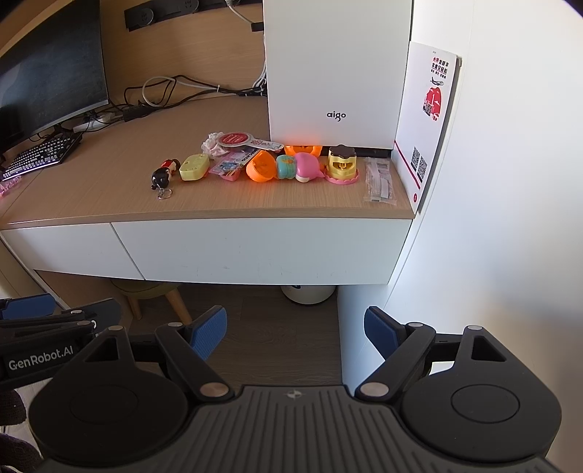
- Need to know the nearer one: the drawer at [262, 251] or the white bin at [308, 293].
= drawer
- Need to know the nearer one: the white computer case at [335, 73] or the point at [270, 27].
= point at [270, 27]
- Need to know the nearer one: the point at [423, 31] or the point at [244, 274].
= point at [423, 31]
